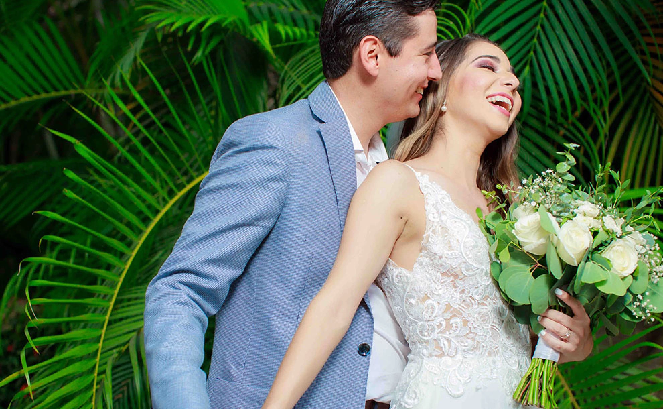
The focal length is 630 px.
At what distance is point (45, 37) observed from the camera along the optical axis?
2.69m

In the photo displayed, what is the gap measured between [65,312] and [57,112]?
6.95 feet

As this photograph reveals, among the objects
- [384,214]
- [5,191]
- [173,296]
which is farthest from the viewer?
[5,191]

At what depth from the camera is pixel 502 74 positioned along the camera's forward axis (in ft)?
5.43

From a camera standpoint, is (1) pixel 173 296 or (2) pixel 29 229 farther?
(2) pixel 29 229

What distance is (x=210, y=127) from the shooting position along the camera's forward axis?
7.22 feet

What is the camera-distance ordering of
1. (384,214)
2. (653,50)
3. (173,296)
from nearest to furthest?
(173,296)
(384,214)
(653,50)

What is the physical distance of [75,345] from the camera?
216 centimetres

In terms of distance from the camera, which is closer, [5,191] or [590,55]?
[590,55]

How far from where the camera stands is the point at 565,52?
233 cm

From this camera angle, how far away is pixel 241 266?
124 cm

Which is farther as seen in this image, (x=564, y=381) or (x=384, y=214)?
(x=564, y=381)

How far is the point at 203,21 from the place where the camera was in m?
2.73

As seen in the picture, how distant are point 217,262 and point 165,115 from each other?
6.61 ft

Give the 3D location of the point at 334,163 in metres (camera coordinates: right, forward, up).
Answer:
(0.01, 1.36, 0.09)

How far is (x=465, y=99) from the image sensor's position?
5.39ft

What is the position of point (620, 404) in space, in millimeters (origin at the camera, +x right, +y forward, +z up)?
(1138, 2476, -786)

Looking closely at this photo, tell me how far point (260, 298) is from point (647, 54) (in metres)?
1.63

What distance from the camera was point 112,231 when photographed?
2.81 meters

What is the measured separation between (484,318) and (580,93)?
57.5 inches

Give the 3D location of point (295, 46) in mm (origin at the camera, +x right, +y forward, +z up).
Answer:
(-159, 2777, 692)

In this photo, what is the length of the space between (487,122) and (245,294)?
0.76 metres

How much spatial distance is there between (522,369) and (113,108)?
2654 mm
